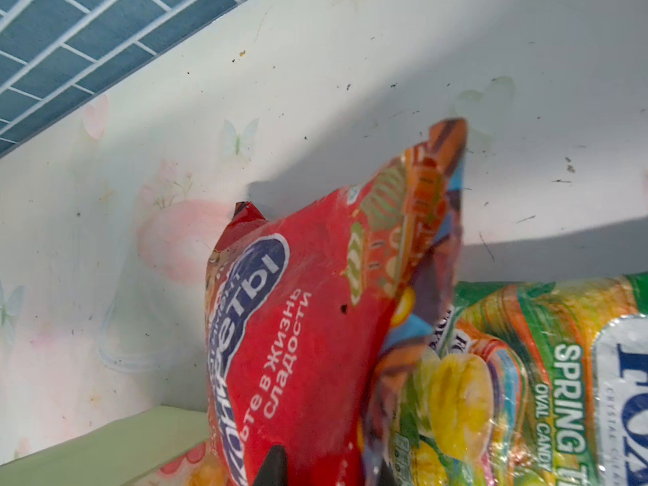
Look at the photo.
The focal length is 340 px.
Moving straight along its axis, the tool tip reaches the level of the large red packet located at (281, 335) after 22 millimetres.
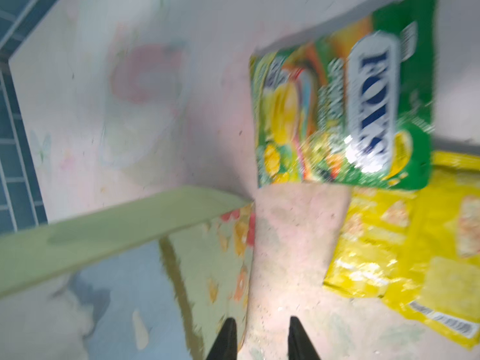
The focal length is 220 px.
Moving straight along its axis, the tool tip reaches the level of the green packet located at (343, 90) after 138 millimetres.
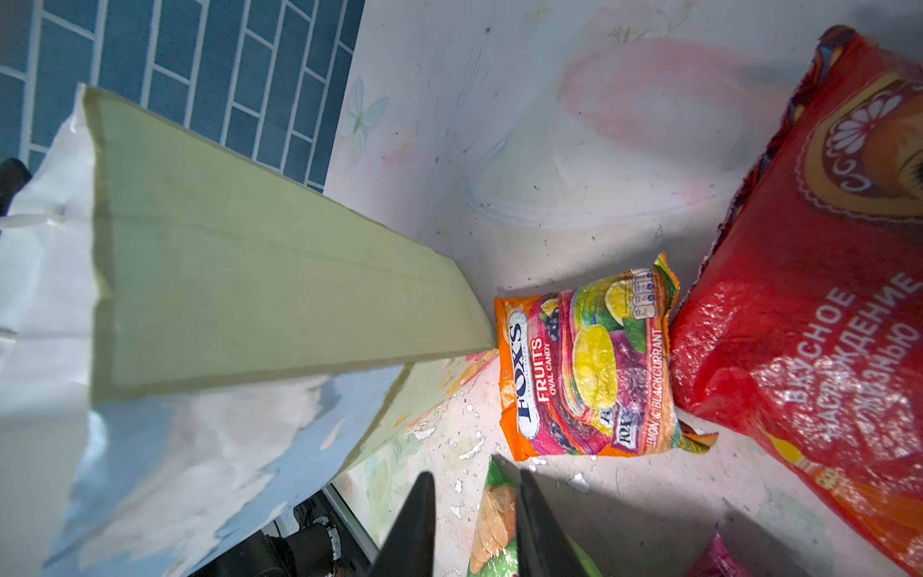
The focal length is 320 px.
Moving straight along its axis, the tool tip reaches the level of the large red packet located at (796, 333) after 60 millimetres.
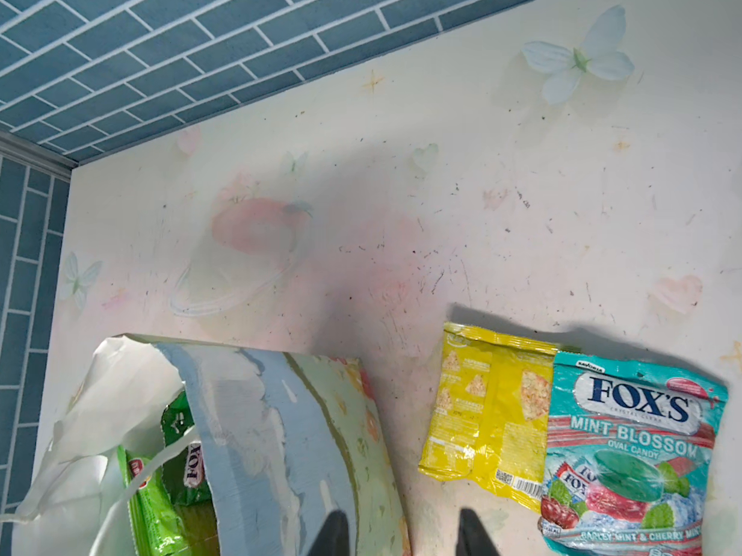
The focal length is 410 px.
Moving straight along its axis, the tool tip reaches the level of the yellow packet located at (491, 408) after 233 millimetres.
